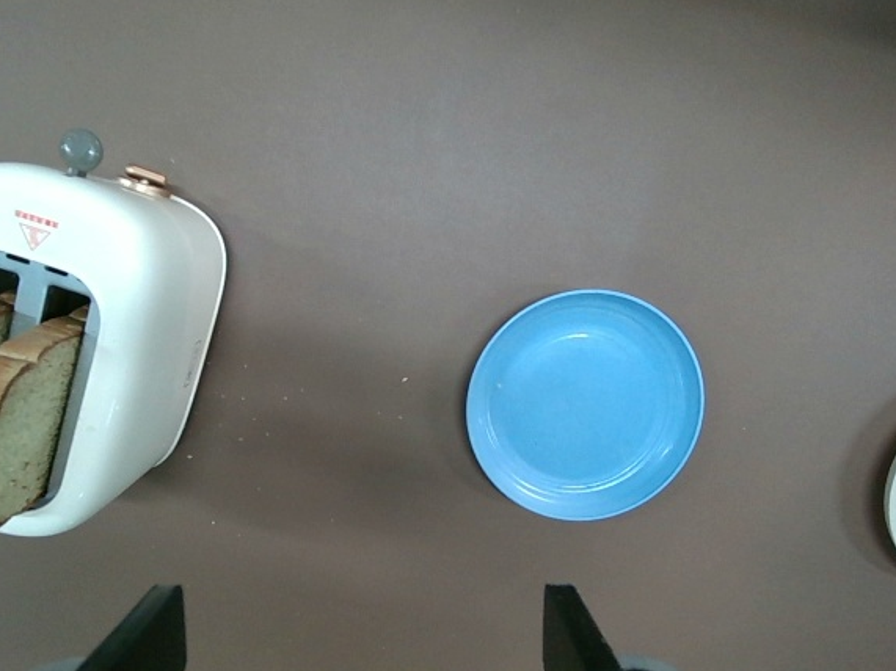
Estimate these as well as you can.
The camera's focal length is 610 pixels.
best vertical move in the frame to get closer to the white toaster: up
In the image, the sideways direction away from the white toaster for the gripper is right.
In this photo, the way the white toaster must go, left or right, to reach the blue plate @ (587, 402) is right.
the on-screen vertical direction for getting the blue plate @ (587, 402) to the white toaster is up
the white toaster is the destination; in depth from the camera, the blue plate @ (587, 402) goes closer
